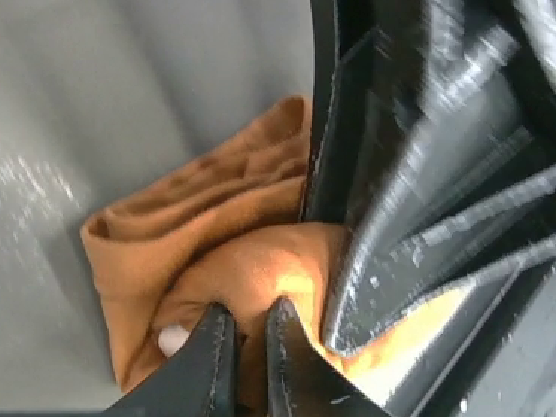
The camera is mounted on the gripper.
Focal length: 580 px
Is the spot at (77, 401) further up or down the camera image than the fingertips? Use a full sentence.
The spot at (77, 401) is further down in the camera image.
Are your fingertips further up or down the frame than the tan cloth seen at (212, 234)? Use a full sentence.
In the frame, the fingertips appear further down.
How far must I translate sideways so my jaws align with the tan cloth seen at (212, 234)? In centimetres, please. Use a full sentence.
The TCP must translate sideways to align with the tan cloth seen at (212, 234), by 1.1 centimetres left.
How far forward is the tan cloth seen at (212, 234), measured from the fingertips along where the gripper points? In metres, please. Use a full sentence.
The remaining forward travel before the fingers are even with the tan cloth seen at (212, 234) is 0.021 metres.
